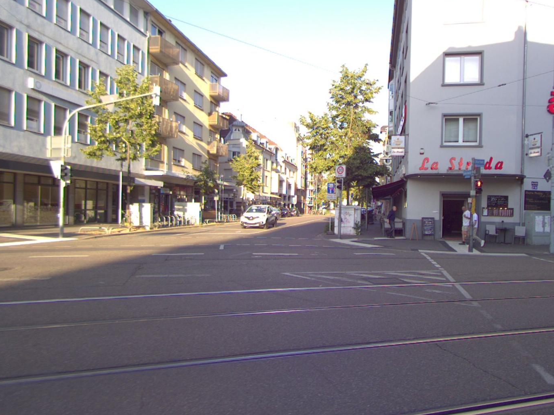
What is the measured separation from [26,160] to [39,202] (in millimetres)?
7221

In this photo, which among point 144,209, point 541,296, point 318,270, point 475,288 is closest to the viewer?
point 541,296

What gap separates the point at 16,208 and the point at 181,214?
11.3 meters

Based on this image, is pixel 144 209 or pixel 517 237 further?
pixel 144 209

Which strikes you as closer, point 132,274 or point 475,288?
point 475,288

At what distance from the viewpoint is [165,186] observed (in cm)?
3603

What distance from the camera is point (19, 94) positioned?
70.5 feet

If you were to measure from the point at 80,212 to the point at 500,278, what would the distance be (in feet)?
81.5

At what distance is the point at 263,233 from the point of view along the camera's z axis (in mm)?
20469

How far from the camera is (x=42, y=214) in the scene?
23.2m

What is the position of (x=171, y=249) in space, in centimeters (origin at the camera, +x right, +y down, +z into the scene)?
(-335, 130, 1300)

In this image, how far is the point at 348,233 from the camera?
21.4 meters

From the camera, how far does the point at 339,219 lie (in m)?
23.0

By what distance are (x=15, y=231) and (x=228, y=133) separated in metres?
41.7

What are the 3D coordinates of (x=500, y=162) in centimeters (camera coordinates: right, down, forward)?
(1140, -220, 1951)

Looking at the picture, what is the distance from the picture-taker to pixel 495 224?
19591 mm

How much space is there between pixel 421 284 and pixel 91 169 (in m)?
24.4

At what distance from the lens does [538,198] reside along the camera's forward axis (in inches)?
772

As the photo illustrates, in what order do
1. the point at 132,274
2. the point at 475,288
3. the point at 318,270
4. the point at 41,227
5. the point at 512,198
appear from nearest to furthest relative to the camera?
the point at 475,288, the point at 132,274, the point at 318,270, the point at 512,198, the point at 41,227

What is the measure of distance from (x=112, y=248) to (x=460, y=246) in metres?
13.3

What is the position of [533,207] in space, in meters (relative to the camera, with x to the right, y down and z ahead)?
(13.24, 0.00, 19.61)

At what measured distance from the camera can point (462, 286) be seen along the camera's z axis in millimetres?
7551

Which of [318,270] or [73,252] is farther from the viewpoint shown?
[73,252]
